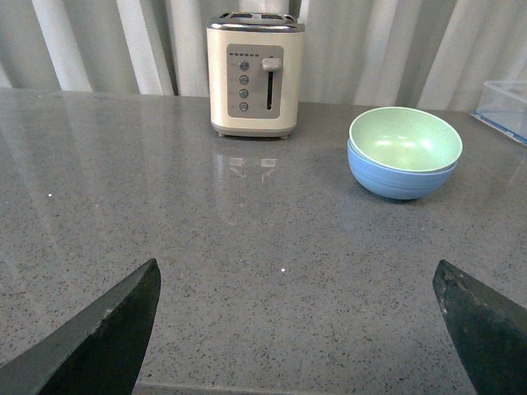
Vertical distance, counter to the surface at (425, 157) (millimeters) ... 38
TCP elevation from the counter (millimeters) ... 148
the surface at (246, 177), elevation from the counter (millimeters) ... 0
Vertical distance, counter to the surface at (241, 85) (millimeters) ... 99
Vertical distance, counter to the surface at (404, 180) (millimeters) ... 41
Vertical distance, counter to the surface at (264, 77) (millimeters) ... 113
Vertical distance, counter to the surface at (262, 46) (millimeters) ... 156
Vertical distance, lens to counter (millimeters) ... 220
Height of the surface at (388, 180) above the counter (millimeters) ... 37
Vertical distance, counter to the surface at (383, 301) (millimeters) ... 0
